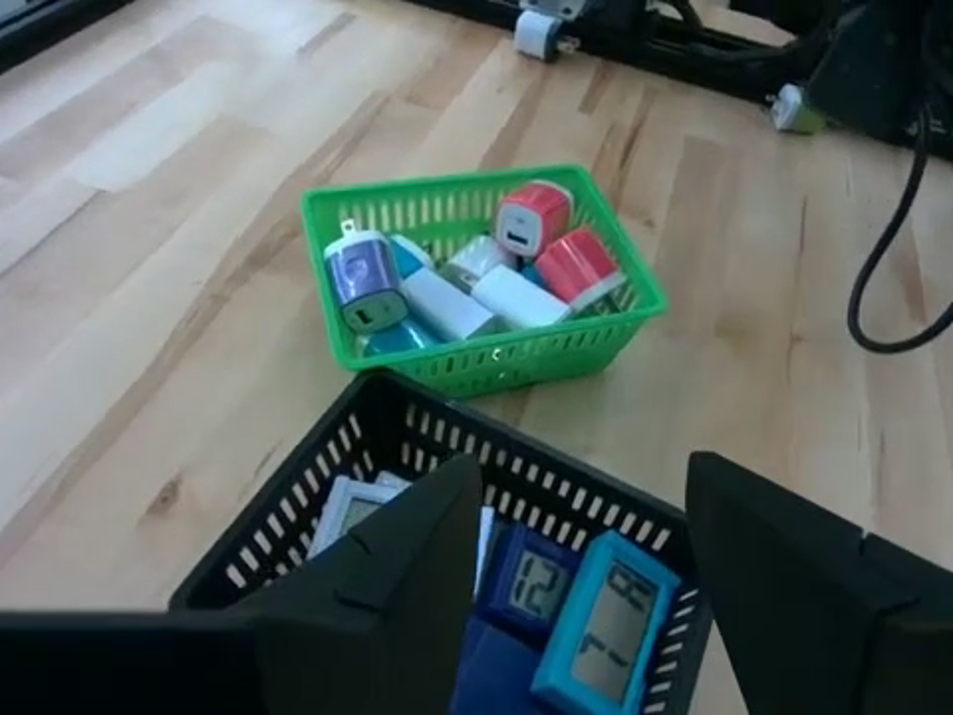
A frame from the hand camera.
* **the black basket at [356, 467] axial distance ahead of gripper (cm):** 14
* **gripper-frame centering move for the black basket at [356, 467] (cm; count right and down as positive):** (-8, 7)
